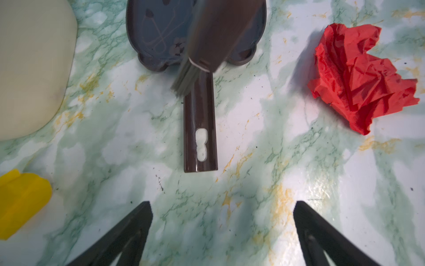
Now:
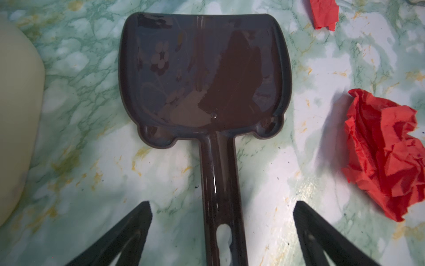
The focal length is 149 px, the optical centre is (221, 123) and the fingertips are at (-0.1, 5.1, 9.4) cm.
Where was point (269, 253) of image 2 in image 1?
[239, 152]
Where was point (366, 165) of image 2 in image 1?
[334, 85]
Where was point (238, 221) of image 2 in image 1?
[211, 127]
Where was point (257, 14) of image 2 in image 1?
out of view
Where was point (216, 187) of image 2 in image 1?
[195, 101]
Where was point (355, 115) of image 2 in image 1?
[325, 43]
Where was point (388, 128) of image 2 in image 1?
[351, 45]
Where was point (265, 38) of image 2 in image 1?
out of view
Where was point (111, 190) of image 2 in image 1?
[119, 103]
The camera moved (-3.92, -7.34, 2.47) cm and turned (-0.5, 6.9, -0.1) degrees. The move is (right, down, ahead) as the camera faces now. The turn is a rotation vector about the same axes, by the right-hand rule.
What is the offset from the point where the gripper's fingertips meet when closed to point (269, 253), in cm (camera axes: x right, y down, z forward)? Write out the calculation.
Match in image 1: (239, 152)
Lens distortion: small
Without the rotation = (239, 152) rotated by (0.5, -6.9, 0.1) degrees = (221, 150)
Shift in y = 150 - 253 = -103 px
Pixels from centre = 150 - 123 = 27 px
Depth = (focal length · move down - pixels from centre · move ahead) / shift = (149 · (-7.34) - 27 · 2.47) / (-103) = (-1093.66 - 66.69) / (-103) = -1160.35 / (-103) = 11.3 cm
Right of the camera ≈ 3.6 cm
Down from the camera ≈ 9.3 cm
Offset = (right, down, depth) - fingertips = (3.6, 9.3, 11.3) - (-0.1, 5.1, 9.4) = (3.7, 4.2, 1.9) cm
Would the fingertips close on that exact spot? no
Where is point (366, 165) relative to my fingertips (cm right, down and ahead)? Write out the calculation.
Match in image 1: (334, 85)
Lens distortion: small
Without the rotation = (334, 85) rotated by (0.5, -6.9, 0.1) degrees = (308, 87)
Shift in y = 87 - 165 = -78 px
Pixels from centre = 87 - 123 = -36 px
Depth = (focal length · move down - pixels from centre · move ahead) / shift = (149 · (-7.34) - (-36) · 2.47) / (-78) = (-1093.66 - (-88.92)) / (-78) = -1004.74 / (-78) = 12.9 cm
Right of the camera ≈ 12.5 cm
Down from the camera ≈ 3.4 cm
Offset = (right, down, depth) - fingertips = (12.5, 3.4, 12.9) - (-0.1, 5.1, 9.4) = (12.6, -1.7, 3.5) cm
Would the fingertips close on that exact spot? no
